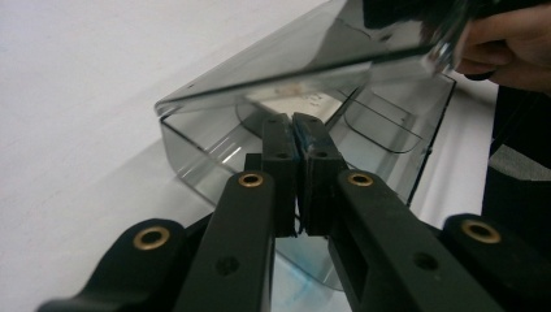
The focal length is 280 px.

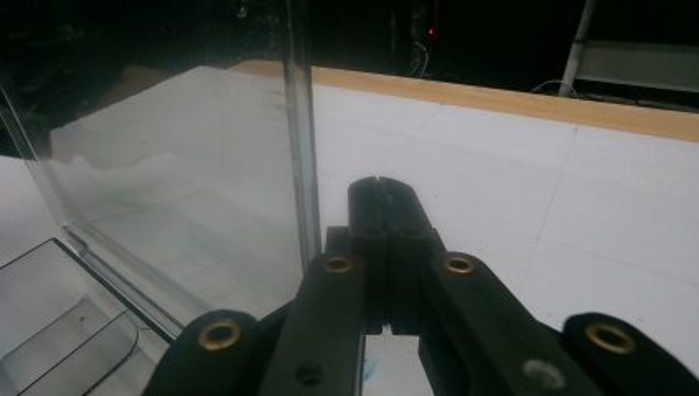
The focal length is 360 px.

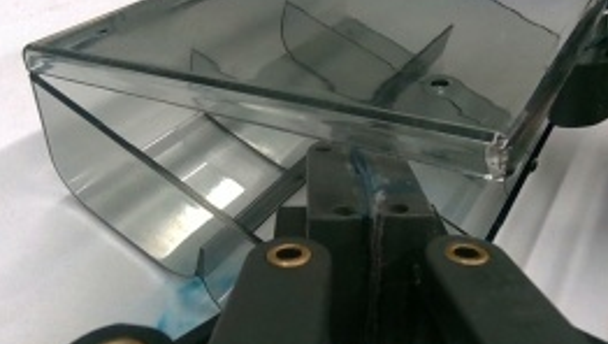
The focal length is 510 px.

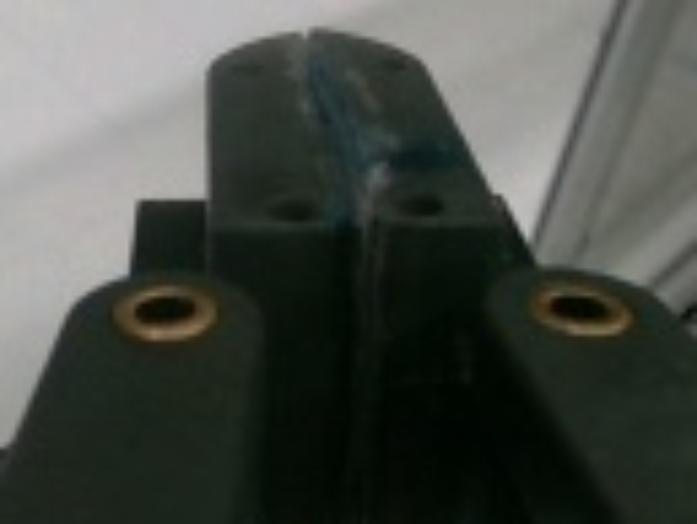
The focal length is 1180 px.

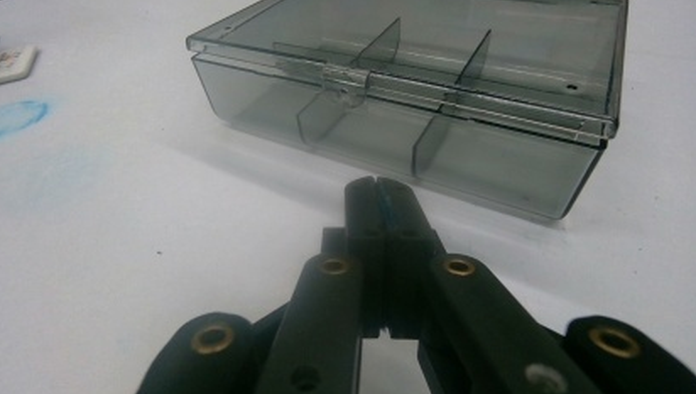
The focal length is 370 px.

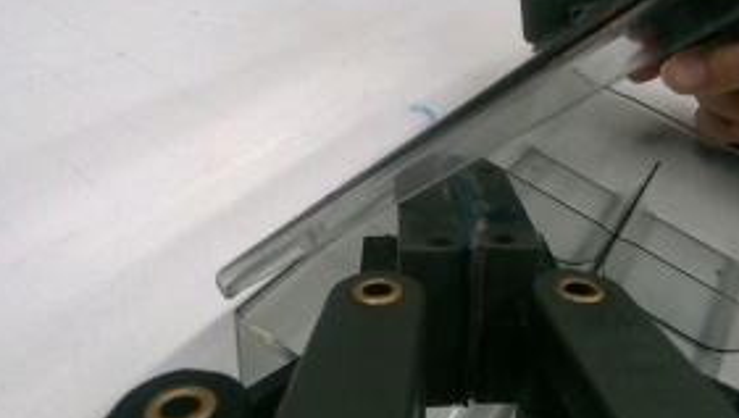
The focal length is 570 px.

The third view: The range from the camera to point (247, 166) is 19 centimetres.
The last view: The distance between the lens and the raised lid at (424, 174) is 11 centimetres.
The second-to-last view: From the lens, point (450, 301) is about 6 centimetres away.
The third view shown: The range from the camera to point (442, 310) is 7 centimetres.
